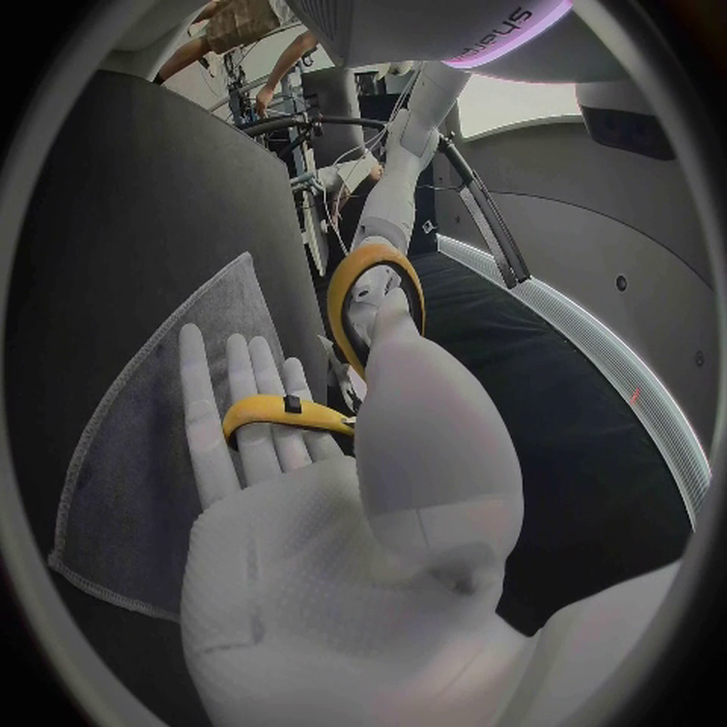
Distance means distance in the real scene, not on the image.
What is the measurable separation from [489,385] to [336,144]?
1.473m

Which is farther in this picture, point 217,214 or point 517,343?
point 517,343

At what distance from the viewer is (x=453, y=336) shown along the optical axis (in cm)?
134.4

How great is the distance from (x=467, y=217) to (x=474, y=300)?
921mm

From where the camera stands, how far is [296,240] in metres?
0.546

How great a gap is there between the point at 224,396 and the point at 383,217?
1.169 ft

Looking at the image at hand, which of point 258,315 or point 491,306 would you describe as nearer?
point 258,315

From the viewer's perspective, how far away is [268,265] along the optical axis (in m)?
0.334

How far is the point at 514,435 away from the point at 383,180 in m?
0.979

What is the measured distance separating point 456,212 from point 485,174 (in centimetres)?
68.2

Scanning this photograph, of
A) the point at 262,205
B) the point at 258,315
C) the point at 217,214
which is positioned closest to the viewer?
the point at 217,214

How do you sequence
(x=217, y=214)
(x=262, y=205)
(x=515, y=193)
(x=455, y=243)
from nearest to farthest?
(x=217, y=214)
(x=262, y=205)
(x=515, y=193)
(x=455, y=243)

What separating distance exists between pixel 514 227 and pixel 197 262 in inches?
78.93

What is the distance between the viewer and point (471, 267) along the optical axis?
2.071 m

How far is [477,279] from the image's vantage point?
190.7 centimetres

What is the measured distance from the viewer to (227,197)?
0.209 meters

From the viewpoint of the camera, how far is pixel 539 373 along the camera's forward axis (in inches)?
36.87

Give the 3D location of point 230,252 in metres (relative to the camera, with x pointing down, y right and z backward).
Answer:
(-0.113, -0.162, -0.216)

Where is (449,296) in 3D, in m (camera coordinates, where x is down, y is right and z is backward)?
(-0.499, 0.846, -1.760)

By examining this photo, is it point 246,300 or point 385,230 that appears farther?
point 385,230

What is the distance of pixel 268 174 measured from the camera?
367 mm

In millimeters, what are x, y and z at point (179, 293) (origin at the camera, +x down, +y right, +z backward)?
(-47, -151, -129)

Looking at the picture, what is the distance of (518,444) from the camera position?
0.737 meters
